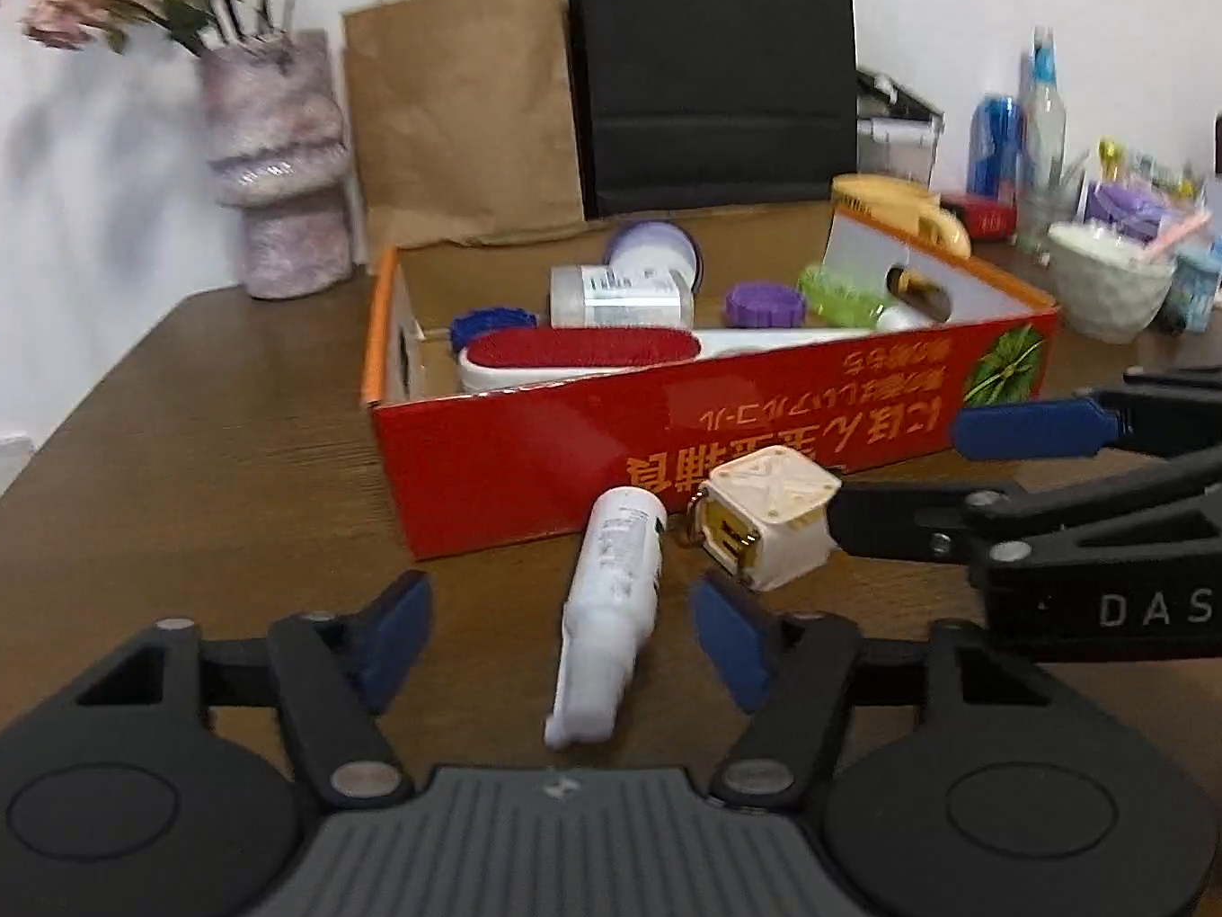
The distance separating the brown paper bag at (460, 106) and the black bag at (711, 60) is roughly 9 inches.
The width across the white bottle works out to 1 inch.
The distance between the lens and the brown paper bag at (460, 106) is 22 inches.
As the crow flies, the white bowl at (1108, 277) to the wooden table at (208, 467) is 24 inches.
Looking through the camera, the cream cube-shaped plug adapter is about 8 inches away.
